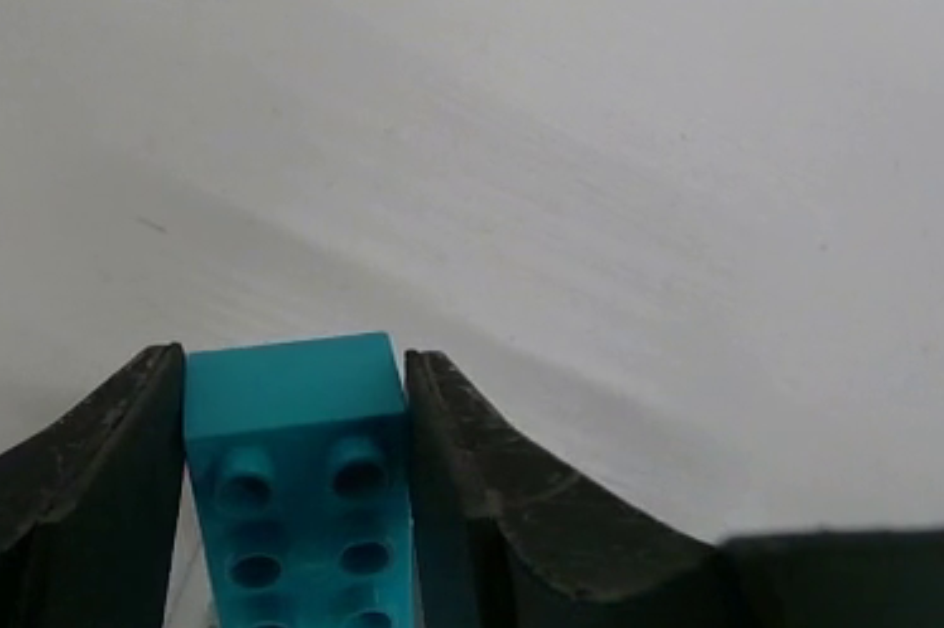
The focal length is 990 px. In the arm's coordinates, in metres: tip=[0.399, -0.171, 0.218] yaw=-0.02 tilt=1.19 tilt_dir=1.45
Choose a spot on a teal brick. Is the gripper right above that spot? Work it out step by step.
Teal brick: at (304, 515)
Going straight down, the gripper lands at: (291, 371)
Error right in the image ≈ 0.002 m
Error up in the image ≈ -0.021 m
Image right, in the arm's axes = (cos(yaw), sin(yaw)) = (cos(-0.02), sin(-0.02)) = (1.000, -0.020)
Image up, in the arm's axes = (-sin(yaw), cos(yaw)) = (0.020, 1.000)
Move = error right * image right + error up * image up = 0.002 * (1.000, -0.020) + (-0.021) * (0.020, 1.000) = (0.002, -0.021) m
Target = tip + move = (0.399, -0.171) + (0.002, -0.021) = (0.401, -0.192) m
Distance to move = sqrt(0.002^2 + (-0.021)^2) = 0.021 m
Lined up (within 0.02 m)? 0.021 >= 0.02, so no
